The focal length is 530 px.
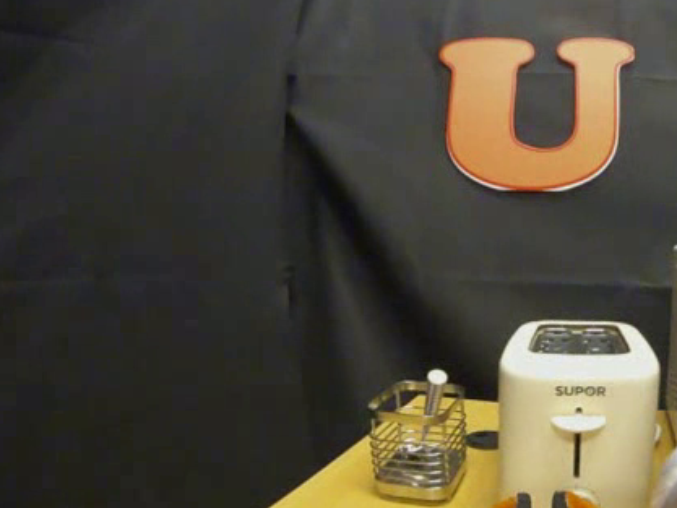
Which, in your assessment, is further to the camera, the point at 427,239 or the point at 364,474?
the point at 427,239

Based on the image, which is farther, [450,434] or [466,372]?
[466,372]

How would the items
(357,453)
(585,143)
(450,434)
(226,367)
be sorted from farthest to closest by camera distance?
(226,367) > (585,143) > (357,453) > (450,434)

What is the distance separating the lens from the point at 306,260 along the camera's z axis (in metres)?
0.86

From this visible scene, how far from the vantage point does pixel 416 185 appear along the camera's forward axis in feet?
2.59

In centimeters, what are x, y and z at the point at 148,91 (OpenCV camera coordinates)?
(-29.9, -25.5, 69.6)

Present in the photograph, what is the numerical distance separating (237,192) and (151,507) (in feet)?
1.79

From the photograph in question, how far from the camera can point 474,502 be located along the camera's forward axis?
0.38 meters

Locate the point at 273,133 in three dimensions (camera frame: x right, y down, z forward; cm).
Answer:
(-11.7, -21.6, 83.5)

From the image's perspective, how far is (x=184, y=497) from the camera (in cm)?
70.3

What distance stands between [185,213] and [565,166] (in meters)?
0.56

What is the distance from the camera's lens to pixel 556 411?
309 millimetres

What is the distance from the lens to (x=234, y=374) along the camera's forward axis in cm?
78.3

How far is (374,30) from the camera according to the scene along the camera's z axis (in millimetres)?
840

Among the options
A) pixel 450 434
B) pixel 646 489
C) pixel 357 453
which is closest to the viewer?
pixel 646 489

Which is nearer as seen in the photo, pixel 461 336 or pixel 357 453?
pixel 357 453

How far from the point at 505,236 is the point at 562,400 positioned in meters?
0.45

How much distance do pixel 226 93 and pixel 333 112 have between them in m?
0.19

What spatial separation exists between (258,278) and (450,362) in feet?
1.10

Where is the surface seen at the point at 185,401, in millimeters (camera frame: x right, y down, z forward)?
(-244, 233, 729)

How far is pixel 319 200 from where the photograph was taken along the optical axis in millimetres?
868

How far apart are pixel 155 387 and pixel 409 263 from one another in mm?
441

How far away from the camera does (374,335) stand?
2.730 ft
